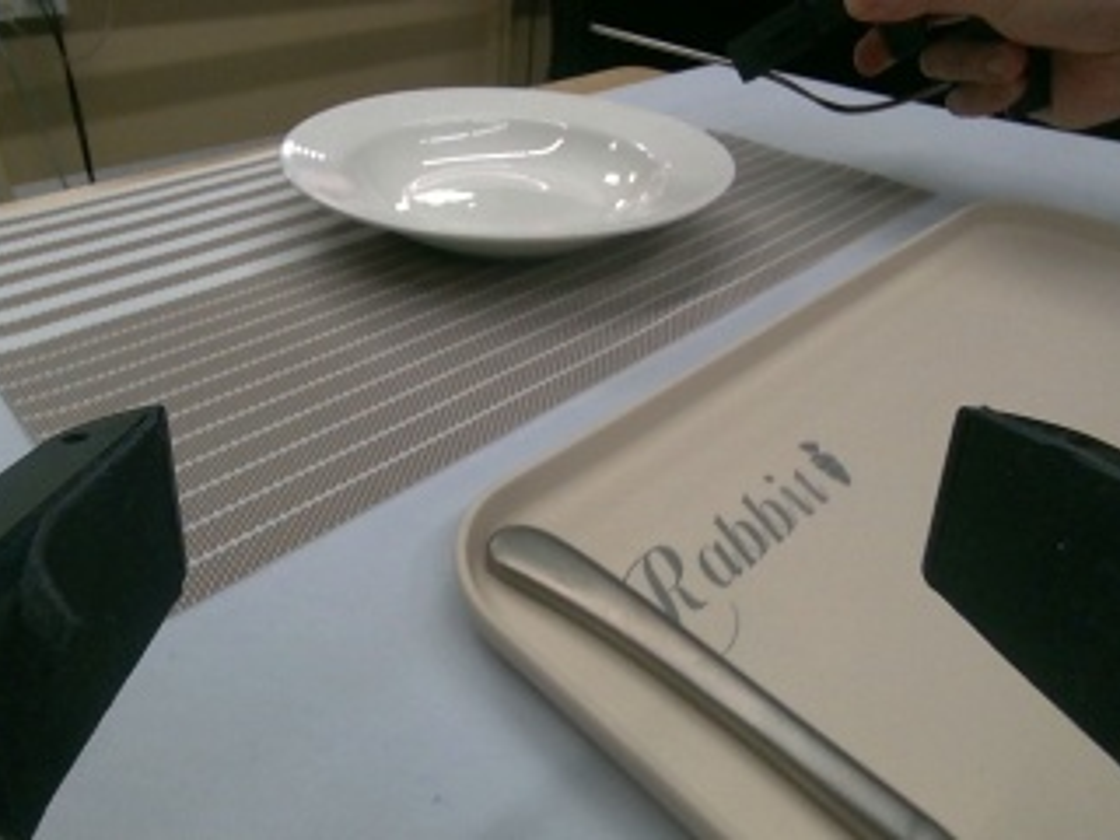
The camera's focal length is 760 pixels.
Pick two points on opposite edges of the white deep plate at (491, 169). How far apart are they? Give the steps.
True span ≈ 19.9 cm
Opposite edges: (285, 171), (733, 171)
Span in the image = 733 − 285 = 448 px
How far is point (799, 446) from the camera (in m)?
0.236
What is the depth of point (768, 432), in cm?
24.1
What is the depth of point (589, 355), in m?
0.282
